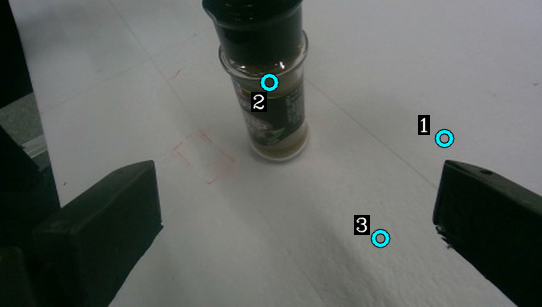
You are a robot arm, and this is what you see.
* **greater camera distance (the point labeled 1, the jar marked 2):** point labeled 1
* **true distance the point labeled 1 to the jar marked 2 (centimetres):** 12.9
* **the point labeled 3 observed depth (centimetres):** 15.3
